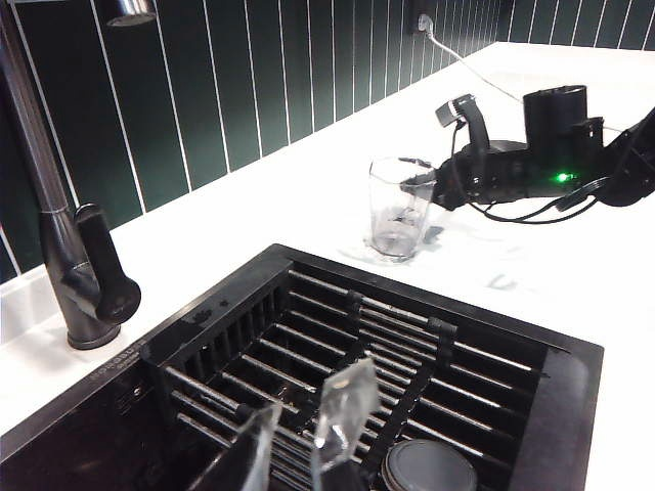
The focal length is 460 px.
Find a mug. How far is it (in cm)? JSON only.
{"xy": [397, 209], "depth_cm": 54.2}
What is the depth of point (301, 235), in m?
0.647
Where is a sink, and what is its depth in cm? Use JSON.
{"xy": [573, 359], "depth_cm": 43.0}
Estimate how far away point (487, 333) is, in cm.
47.6
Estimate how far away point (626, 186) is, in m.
0.441
